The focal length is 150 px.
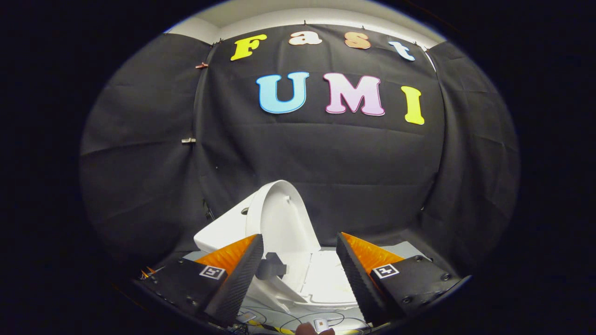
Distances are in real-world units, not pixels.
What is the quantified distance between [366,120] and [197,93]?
1.242 m

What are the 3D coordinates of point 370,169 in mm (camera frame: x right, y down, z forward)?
(413, -6, 847)

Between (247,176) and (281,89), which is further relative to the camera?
(247,176)

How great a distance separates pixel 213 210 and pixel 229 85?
3.655 ft

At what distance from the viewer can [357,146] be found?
81.9 centimetres

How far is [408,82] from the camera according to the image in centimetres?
62.6

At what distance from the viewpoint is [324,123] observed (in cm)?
81.4

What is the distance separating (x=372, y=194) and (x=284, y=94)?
0.910 m

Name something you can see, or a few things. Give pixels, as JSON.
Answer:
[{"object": "bowl", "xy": [326, 283]}, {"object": "toilet lid", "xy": [279, 218]}, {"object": "white tank", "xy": [223, 230]}]

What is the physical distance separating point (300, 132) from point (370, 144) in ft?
1.379

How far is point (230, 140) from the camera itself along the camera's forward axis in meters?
0.915

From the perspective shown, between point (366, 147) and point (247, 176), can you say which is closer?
point (366, 147)

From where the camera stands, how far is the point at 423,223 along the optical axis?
34.63 inches

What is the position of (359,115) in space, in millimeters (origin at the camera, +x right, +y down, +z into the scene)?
(332, -361, 769)

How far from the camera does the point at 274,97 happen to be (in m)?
0.808

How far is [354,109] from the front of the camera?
766mm

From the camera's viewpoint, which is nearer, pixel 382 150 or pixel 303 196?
pixel 382 150

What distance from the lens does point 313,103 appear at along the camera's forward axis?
792 mm
